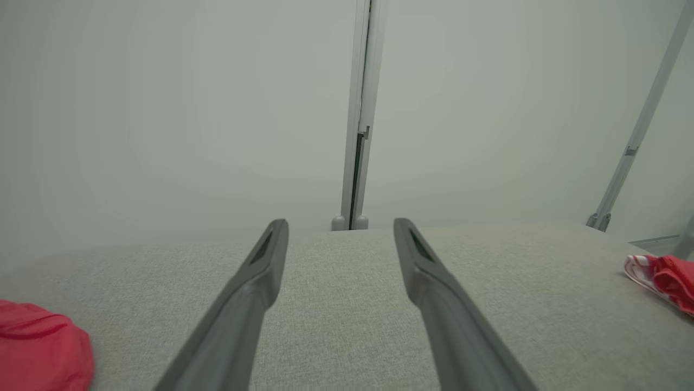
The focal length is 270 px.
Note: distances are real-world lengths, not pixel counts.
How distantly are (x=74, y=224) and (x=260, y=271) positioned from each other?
2.787 ft

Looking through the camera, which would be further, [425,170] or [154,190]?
[425,170]

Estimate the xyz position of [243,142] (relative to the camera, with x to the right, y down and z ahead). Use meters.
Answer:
(-0.253, -0.157, 0.644)

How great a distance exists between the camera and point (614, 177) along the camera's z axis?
0.968 metres

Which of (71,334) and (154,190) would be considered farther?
(154,190)

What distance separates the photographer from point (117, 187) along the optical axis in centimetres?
61.6

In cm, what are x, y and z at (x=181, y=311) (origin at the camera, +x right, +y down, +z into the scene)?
(-16.6, 10.5, 26.1)

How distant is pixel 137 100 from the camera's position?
0.556 metres

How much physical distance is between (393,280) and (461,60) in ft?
2.095

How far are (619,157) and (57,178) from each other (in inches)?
66.73

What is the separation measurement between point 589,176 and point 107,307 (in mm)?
1326

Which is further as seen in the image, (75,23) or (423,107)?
(423,107)

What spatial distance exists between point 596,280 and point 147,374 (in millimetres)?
529

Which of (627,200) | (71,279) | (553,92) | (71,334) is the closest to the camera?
(71,334)

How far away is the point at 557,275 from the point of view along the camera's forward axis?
0.365 meters

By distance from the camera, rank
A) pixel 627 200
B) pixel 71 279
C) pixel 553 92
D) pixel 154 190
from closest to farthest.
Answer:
1. pixel 71 279
2. pixel 154 190
3. pixel 553 92
4. pixel 627 200

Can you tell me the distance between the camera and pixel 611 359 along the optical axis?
0.789 feet

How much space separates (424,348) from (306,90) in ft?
1.929

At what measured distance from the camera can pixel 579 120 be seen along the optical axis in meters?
0.836

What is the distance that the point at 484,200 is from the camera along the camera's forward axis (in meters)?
0.885

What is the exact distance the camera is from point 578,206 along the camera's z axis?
99.1 cm

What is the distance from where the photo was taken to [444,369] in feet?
0.206

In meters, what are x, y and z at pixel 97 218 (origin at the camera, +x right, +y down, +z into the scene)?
(-0.617, 0.028, 0.632)
